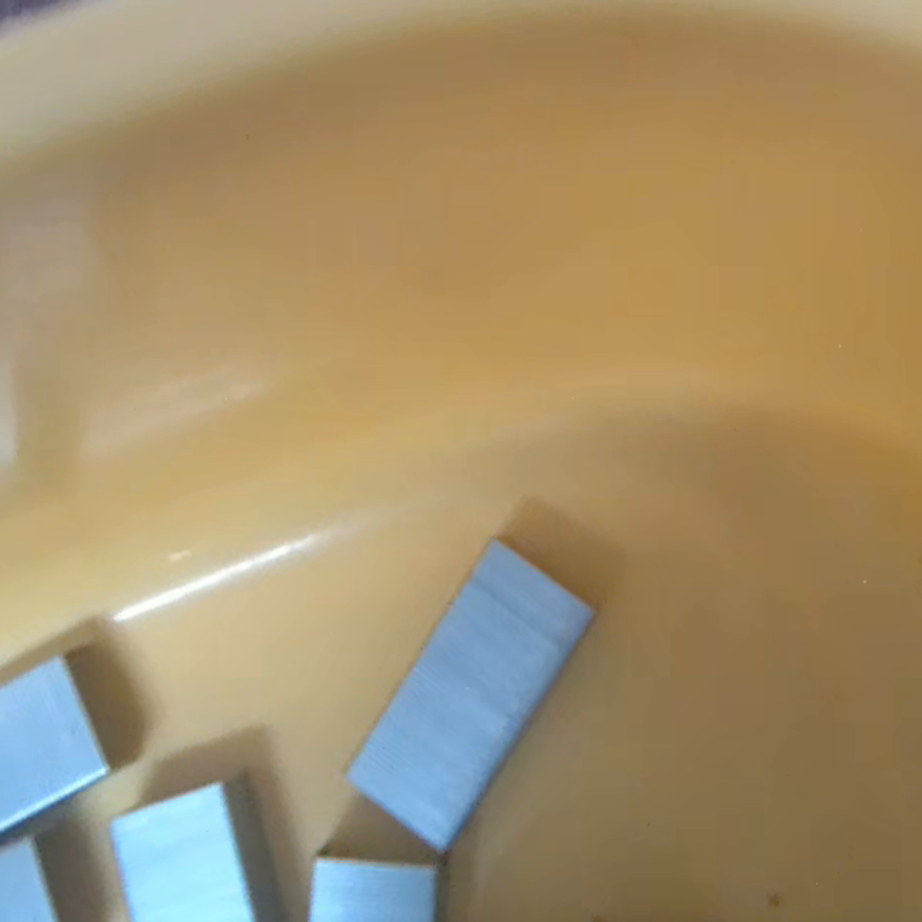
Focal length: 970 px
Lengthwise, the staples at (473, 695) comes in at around 2.7 cm.
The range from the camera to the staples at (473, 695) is 9.6 cm.
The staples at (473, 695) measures 1.2 cm across.
